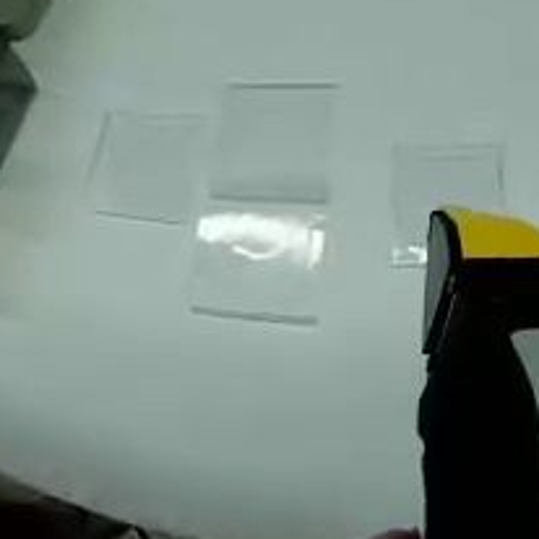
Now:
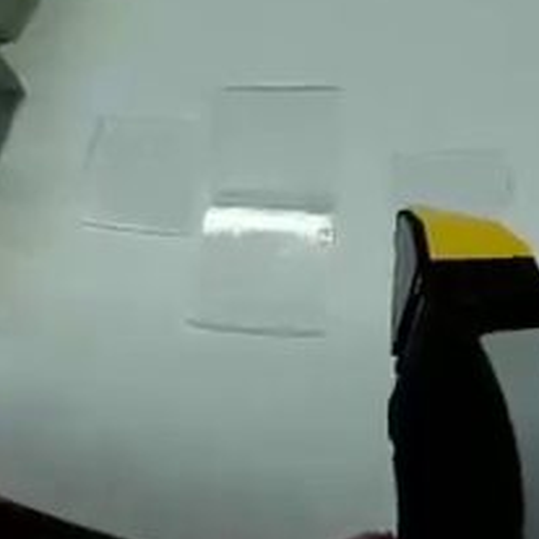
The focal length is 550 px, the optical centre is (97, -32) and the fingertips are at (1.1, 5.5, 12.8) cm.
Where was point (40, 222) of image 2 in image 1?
[49, 210]
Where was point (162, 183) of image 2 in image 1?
[168, 174]
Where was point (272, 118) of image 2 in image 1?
[274, 113]
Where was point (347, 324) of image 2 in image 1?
[342, 312]
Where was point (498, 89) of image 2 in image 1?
[497, 87]
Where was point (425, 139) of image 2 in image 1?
[425, 134]
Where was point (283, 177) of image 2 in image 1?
[284, 170]
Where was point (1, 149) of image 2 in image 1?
[13, 140]
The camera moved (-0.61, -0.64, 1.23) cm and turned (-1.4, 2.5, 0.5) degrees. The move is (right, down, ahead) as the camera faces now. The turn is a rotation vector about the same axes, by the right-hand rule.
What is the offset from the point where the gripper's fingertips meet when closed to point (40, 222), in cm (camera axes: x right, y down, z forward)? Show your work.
Same point in image 1: (49, 210)
Lens distortion: too large to triangulate
Estimated depth ~ 22.2 cm
Right of the camera ~ -2.5 cm
Down from the camera ~ 11.1 cm
From the fingertips = (right, down, depth) - fingertips = (-2.5, 11.1, 22.2) - (1.1, 5.5, 12.8) = (-3.6, 5.6, 9.4) cm
Between the fingers? no
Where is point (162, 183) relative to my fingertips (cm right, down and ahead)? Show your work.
Same point in image 1: (168, 174)
Lens distortion: large, but it mostly cancels out here
Without the rotation = (168, 174) rotated by (1.4, -2.5, -0.5) degrees = (145, 157)
Parallax in y = 157 - 183 = -26 px
Pixels from centre = 157 - (-32) = 189 px
Depth = (focal length * move down - pixels from centre * move ahead) / parallax = (550 * (-0.64) - 189 * 1.23) / (-26) = (-352 - 232.47) / (-26) = -584.47 / (-26) = 22.5 cm
Right of the camera ~ 2.8 cm
Down from the camera ~ 9.3 cm
From the fingertips = (right, down, depth) - fingertips = (2.8, 9.3, 22.5) - (1.1, 5.5, 12.8) = (1.7, 3.8, 9.7) cm
Between the fingers? no
